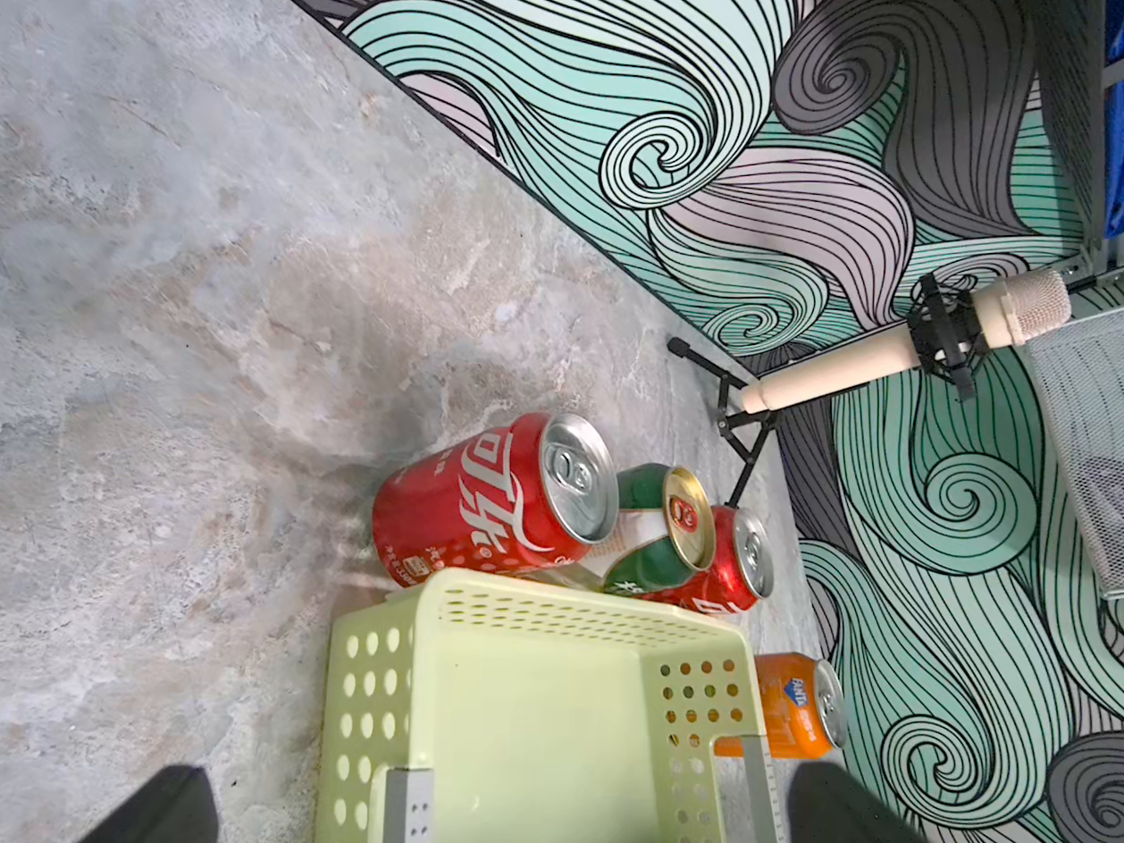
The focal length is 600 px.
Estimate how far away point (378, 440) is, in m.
0.329
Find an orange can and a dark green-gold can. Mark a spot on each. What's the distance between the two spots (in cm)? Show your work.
Orange can: at (799, 682), depth: about 40.1 cm
Dark green-gold can: at (662, 544), depth: about 30.9 cm
Difference in the image plane: about 15.3 cm
Depth difference = 40.1 - 30.9 = 9.2 cm
Total distance = sqrt(difference in the image plane^2 + depth difference^2) = sqrt(15.3^2 + 9.2^2) = 17.9 cm
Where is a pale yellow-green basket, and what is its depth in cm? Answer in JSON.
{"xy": [519, 842], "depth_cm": 32.3}
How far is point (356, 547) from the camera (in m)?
0.302
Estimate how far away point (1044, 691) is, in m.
0.669
